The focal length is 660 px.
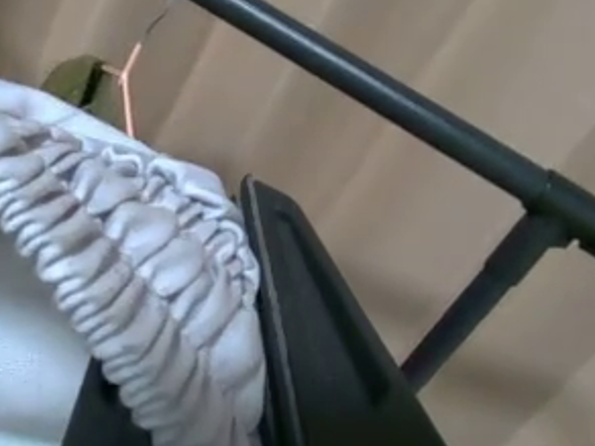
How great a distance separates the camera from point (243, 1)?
0.377 m

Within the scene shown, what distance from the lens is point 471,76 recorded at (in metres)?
0.638

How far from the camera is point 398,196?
0.704 meters

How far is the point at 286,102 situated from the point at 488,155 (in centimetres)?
32.5

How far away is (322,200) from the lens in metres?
0.714

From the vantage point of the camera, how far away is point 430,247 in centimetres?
72.6

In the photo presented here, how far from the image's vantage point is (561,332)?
764mm

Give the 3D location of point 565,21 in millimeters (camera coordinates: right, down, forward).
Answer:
(220, -170, 609)

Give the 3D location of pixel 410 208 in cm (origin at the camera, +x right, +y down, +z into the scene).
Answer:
(11.0, -1.5, 70.8)

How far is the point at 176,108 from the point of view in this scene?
680 millimetres

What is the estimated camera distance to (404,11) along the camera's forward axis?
2.034ft

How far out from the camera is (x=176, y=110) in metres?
0.680

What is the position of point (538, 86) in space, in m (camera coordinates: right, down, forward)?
(0.208, -0.121, 0.637)
